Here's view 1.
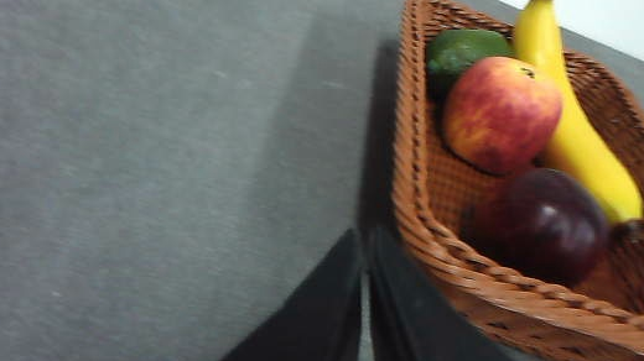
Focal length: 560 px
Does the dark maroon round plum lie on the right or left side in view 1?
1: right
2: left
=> 1
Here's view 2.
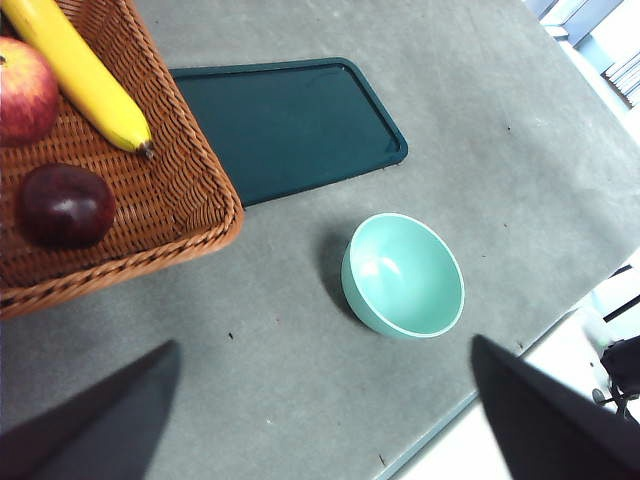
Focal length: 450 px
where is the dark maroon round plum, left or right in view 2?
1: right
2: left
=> 2
